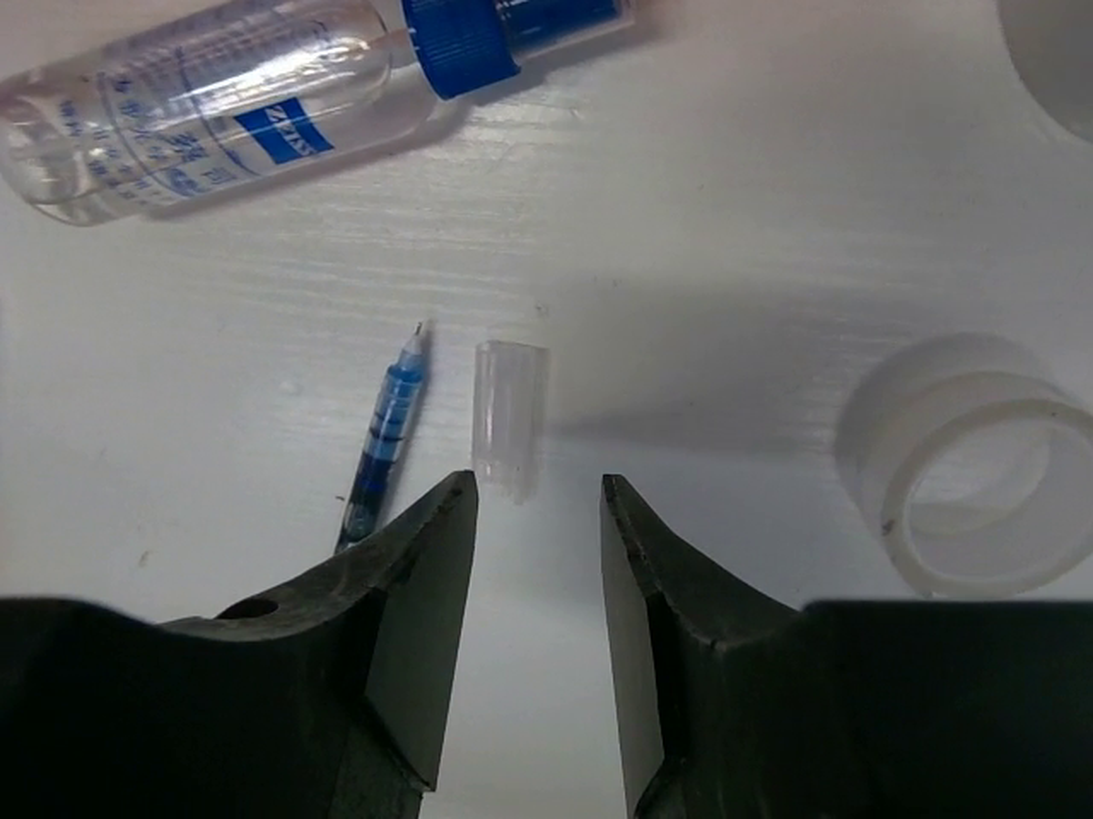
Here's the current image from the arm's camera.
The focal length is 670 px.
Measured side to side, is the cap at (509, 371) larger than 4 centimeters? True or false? False.
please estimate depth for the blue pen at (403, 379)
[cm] Approximately 16.8 centimeters.
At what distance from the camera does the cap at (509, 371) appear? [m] Approximately 0.169 meters.
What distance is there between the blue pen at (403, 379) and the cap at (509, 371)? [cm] Approximately 2.7 centimeters.
